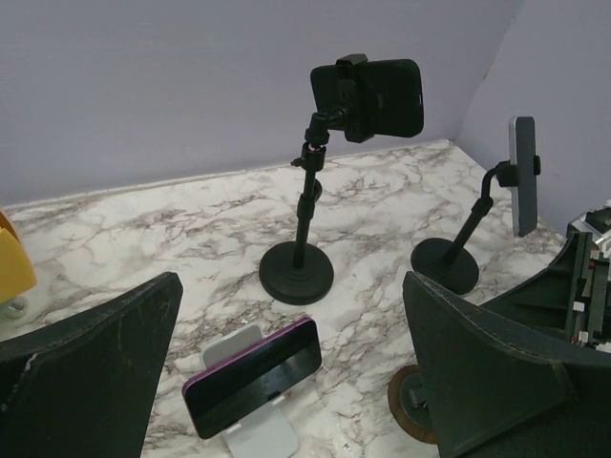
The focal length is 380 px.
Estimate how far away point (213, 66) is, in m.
0.570
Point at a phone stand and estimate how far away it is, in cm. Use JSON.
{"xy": [263, 434], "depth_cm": 40.2}
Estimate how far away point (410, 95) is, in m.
0.358
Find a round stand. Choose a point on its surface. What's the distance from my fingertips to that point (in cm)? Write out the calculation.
Where the fingertips would meet: at (291, 281), depth ~ 14.9 cm
Round stand: at (296, 286), depth ~ 53.3 cm
Forward = object depth - fingertip depth = 53.3 - 14.9 = 38.4 cm
Right of the fingertips ~ -1.1 cm
Down from the fingertips ~ 5.7 cm
Straight-line distance = sqrt(forward**2 + right**2 + down**2) = sqrt(38.4**2 + (-1.1)**2 + 5.7**2) = 38.8 cm
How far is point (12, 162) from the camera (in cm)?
54.6
